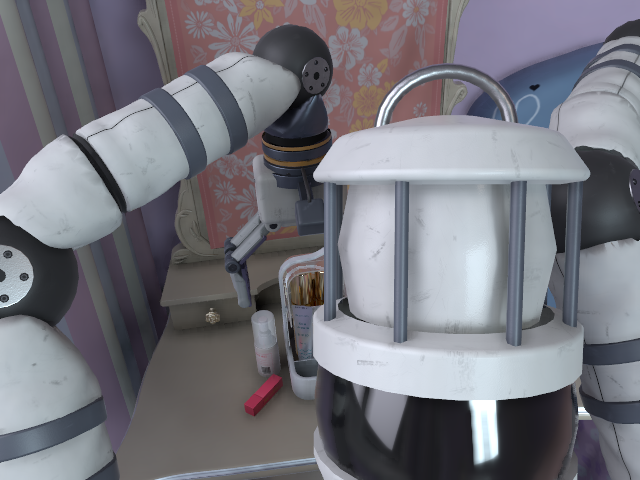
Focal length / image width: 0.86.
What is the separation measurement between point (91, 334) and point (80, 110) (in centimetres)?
41.2

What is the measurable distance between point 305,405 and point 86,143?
67.0cm

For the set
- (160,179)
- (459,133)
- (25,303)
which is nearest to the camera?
(459,133)

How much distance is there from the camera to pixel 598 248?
1.246 feet

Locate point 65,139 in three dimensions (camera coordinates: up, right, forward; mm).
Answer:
(67, -169, 366)

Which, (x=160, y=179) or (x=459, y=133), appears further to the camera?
(x=160, y=179)

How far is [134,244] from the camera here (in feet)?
4.201

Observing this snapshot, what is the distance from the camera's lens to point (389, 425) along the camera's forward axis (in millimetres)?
260

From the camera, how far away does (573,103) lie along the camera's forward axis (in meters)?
0.445

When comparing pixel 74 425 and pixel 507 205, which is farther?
pixel 74 425

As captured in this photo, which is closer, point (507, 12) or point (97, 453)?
point (97, 453)

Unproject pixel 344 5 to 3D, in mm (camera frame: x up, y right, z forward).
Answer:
(401, 42, 947)

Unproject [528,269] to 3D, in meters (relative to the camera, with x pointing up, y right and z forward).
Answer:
(-0.014, 0.100, 0.265)

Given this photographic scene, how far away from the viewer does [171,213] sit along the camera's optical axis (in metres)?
1.325

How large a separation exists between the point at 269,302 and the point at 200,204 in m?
0.250

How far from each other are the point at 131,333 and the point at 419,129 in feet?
3.799

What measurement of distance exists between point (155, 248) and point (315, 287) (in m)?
0.566

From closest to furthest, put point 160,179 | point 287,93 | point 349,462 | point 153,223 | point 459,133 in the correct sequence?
point 459,133 → point 349,462 → point 160,179 → point 287,93 → point 153,223

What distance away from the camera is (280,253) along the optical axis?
1174mm

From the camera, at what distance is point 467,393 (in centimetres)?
24.7

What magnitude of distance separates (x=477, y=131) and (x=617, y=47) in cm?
36.0

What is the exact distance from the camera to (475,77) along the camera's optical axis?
30.0 cm

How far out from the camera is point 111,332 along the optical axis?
3.490ft
